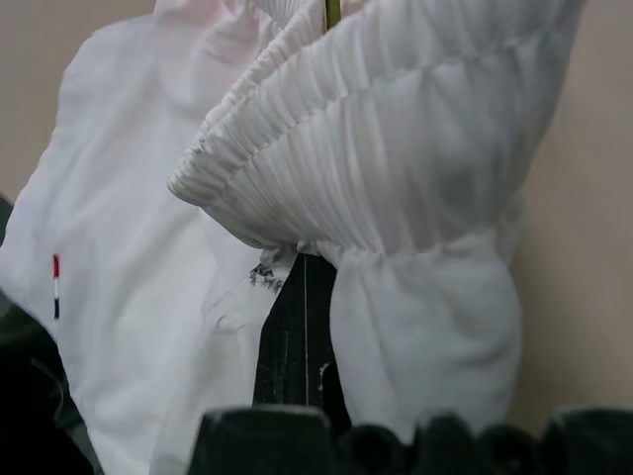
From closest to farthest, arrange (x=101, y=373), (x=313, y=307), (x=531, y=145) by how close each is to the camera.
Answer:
(x=313, y=307) < (x=531, y=145) < (x=101, y=373)

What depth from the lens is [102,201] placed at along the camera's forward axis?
9.02 inches

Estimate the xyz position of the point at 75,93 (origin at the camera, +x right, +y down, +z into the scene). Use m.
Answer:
(-0.157, -0.094, 0.257)

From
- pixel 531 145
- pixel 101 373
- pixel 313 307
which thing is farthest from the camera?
pixel 101 373

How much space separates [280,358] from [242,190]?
3.2 cm

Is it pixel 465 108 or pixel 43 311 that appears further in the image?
pixel 43 311

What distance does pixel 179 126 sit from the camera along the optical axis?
0.743 ft

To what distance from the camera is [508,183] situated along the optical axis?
90mm

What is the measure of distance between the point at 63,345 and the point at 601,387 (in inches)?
10.39

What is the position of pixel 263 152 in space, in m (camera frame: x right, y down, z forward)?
(-0.009, -0.015, 0.070)

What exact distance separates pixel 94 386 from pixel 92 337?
0.082ft

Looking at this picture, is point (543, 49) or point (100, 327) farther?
point (100, 327)

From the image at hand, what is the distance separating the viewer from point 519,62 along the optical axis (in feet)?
0.279

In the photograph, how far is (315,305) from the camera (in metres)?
0.067

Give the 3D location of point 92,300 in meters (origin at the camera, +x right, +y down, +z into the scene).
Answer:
(-0.121, 0.036, 0.213)

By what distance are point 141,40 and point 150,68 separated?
0.023 meters

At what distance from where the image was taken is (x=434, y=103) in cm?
8.3

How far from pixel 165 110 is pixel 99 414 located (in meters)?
0.171

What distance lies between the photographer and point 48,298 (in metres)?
0.227

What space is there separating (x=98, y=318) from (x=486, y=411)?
0.198 metres

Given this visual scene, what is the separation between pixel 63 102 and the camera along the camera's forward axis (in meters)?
0.256

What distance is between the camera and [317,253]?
0.239ft

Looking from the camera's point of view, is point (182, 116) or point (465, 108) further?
point (182, 116)
